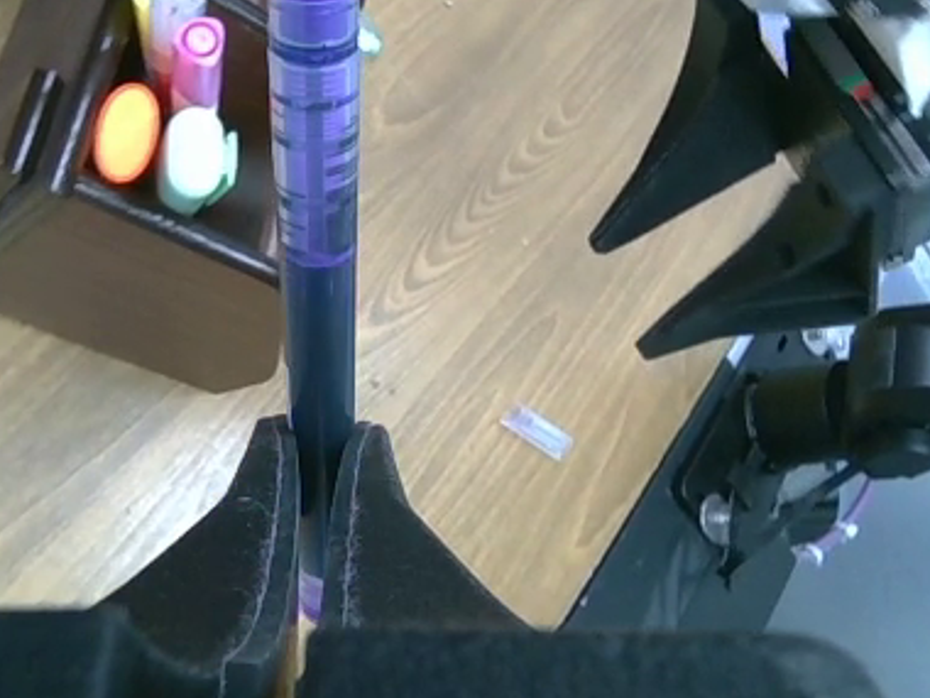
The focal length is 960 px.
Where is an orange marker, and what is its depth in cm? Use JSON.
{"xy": [126, 131], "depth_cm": 25.1}
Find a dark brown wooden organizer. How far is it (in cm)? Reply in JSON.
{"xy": [99, 275], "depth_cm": 30.4}
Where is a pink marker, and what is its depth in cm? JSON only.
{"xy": [199, 55], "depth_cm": 22.8}
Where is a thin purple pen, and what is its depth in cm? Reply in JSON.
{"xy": [312, 165], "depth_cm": 10.6}
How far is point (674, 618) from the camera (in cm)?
54.4
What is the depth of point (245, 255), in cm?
27.8
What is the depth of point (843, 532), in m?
0.641
